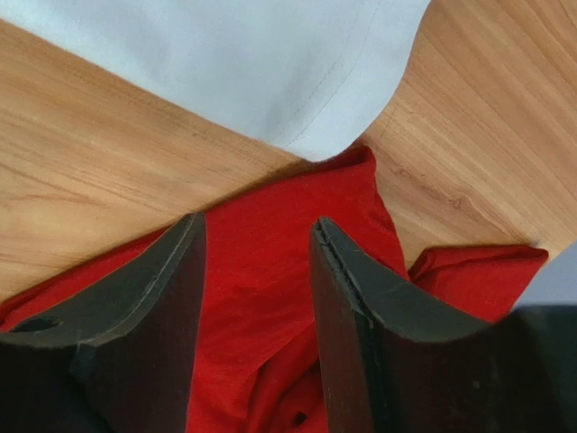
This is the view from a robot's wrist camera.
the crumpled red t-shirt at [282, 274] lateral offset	1.2 centimetres to the right
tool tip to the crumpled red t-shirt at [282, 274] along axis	3.0 centimetres
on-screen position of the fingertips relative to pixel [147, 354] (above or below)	above
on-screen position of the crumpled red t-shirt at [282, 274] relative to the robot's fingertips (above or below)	below
